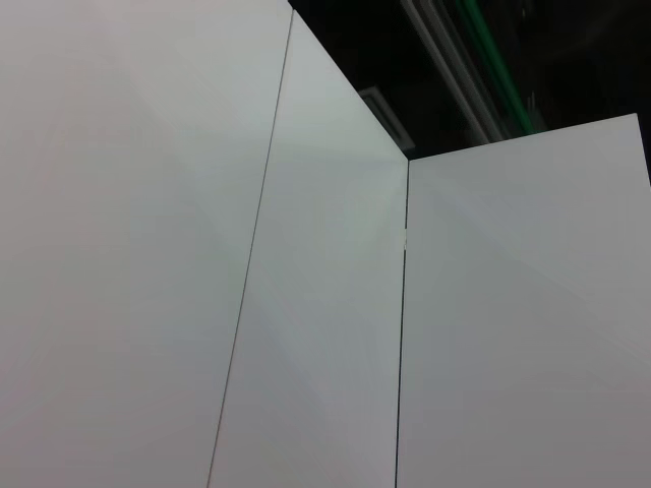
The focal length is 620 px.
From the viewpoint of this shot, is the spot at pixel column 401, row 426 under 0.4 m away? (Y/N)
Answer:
N.
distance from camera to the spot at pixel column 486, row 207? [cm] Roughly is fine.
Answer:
114 cm.
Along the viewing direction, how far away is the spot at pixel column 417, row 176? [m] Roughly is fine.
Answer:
1.27 m.
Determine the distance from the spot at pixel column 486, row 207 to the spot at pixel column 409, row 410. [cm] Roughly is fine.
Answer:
40 cm.
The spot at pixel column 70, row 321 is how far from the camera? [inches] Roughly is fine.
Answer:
20 in.
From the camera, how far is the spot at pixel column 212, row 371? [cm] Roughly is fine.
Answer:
63 cm.
